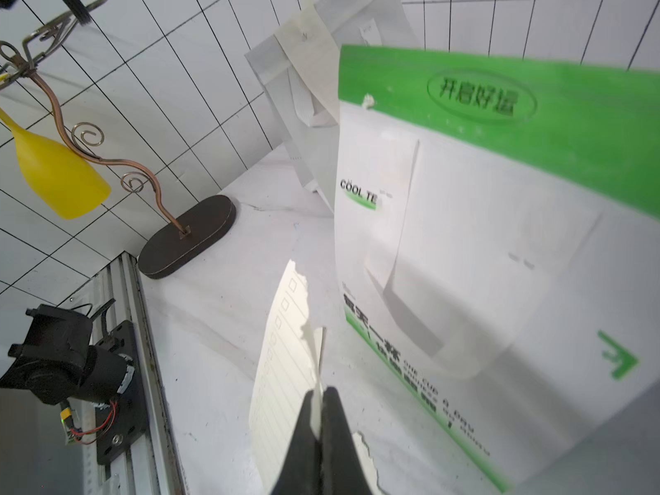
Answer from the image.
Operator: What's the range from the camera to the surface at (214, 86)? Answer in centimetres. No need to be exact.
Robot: 56 cm or so.
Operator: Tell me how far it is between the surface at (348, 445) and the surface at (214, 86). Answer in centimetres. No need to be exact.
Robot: I get 65 cm.
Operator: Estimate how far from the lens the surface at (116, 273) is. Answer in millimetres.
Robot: Looks like 571 mm.
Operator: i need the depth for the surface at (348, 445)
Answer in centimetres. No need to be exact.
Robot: The depth is 7 cm.
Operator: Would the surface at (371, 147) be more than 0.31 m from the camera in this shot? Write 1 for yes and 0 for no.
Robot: 0
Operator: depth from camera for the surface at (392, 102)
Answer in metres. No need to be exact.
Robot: It's 0.16 m away.
